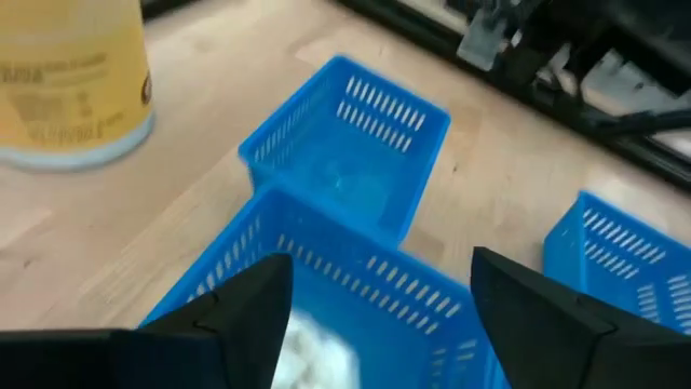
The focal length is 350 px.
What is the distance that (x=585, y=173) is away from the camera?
0.41 metres

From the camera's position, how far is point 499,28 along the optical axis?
52.2 centimetres

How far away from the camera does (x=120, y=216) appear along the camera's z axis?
0.22m

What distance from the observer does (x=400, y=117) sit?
311 millimetres

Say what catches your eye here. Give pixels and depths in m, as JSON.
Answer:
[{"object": "white packet", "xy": [308, 346], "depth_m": 0.205}]

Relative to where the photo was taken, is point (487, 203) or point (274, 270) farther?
point (487, 203)

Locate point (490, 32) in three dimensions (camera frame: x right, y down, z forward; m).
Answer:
(0.208, -0.241, 0.507)

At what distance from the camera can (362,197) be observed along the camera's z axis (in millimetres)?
288

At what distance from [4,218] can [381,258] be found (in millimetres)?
217

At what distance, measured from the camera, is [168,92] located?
11.55 inches

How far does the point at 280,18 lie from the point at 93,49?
0.27 m

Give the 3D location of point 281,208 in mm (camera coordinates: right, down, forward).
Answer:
(-40, 6, 208)

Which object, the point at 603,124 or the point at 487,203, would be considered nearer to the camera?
the point at 487,203

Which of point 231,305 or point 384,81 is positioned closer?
point 231,305

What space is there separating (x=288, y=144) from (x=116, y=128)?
0.11m

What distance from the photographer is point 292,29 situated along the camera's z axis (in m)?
0.41

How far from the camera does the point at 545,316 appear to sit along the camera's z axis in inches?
2.79
